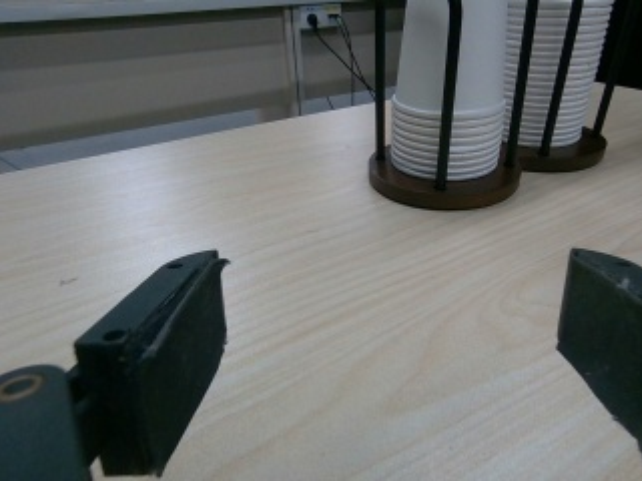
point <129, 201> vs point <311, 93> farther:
Point <311, 93>
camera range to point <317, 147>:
15.0 in
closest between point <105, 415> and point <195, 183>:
Point <105, 415>
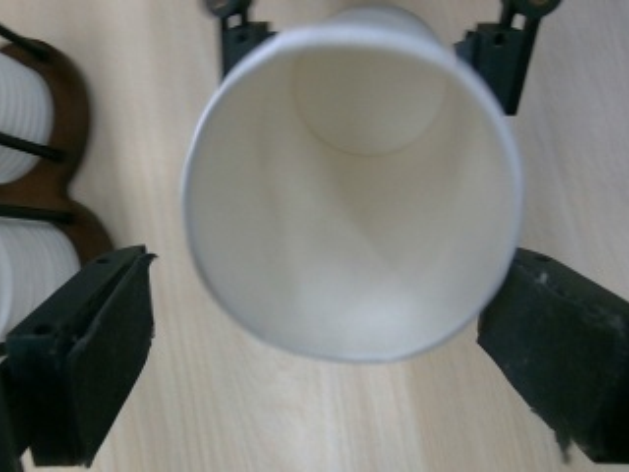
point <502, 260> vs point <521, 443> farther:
Point <521, 443>
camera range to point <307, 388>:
8.2 in
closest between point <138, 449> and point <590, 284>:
Point <590, 284>
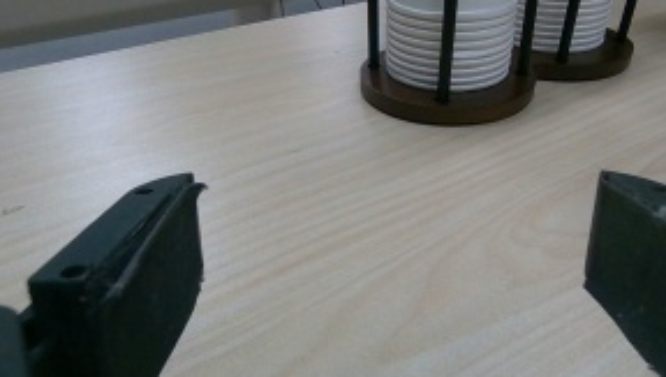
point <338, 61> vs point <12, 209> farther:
Point <338, 61>
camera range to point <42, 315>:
2.6 in
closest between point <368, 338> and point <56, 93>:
Point <368, 338>
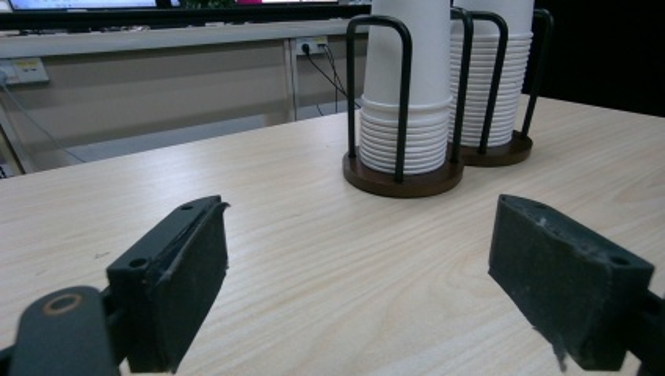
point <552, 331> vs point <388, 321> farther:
Point <388, 321>
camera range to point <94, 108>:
52.2 in
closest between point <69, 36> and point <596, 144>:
Point <596, 144>
